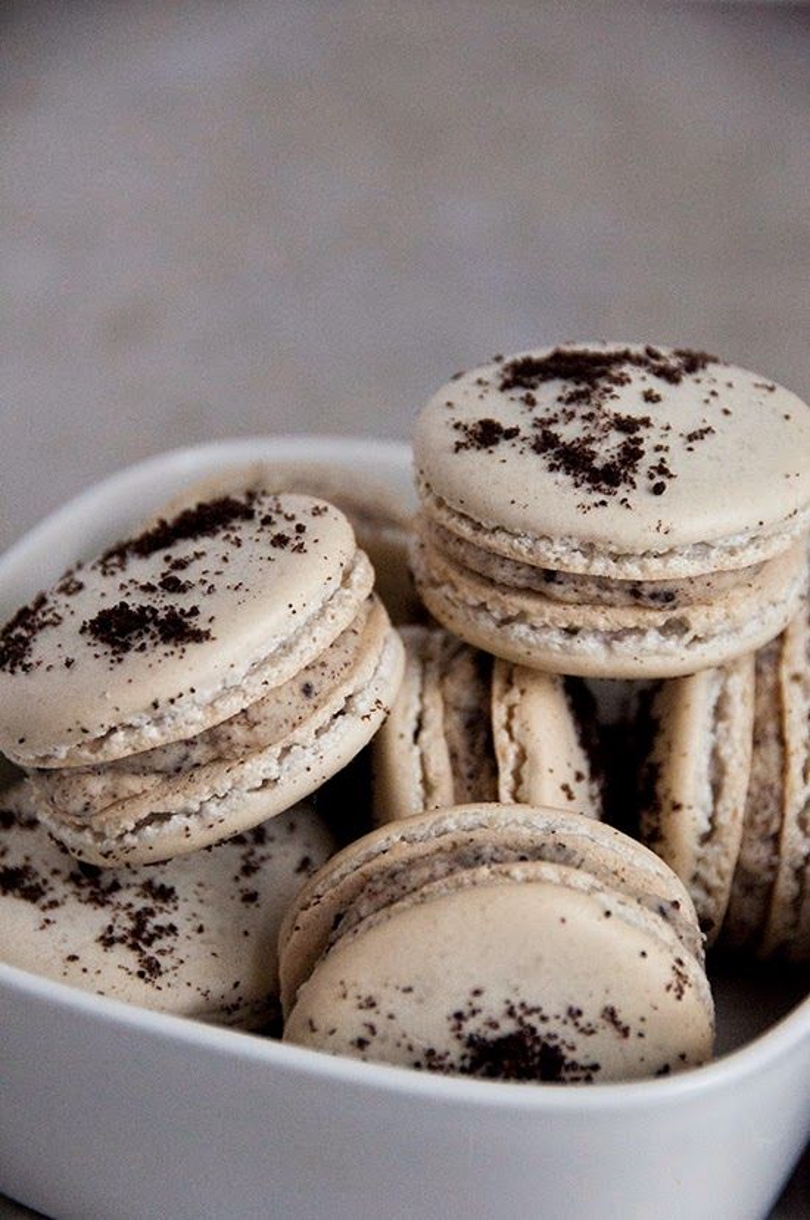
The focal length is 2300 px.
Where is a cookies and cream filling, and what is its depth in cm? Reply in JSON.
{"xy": [220, 737], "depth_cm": 25.0}
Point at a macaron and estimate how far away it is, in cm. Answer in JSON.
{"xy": [498, 952], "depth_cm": 22.7}
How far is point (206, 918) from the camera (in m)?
0.262
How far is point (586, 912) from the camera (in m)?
0.227
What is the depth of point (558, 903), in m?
0.227
